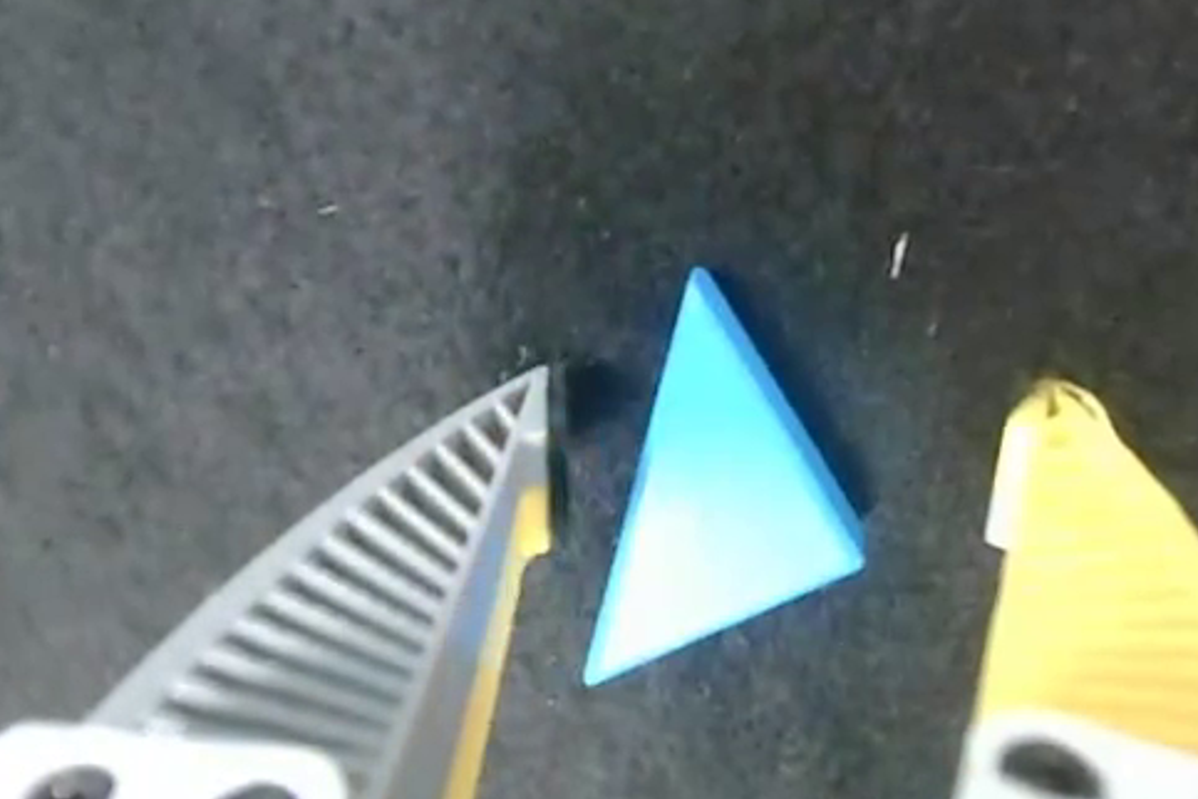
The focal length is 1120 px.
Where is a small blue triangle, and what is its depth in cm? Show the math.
Location: (740, 522)
Endpoints: (637, 475), (861, 533)
Size in the image = √((861 - 637)² + (533 - 475)²) = 231 px
Physical size ≈ 2.4 cm
Depth = focal length · physical size / size in the image = 1120 · 2.4 / 231 = 11.6 cm
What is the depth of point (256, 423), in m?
0.121
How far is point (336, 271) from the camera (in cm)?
11.4
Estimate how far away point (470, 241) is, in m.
0.111
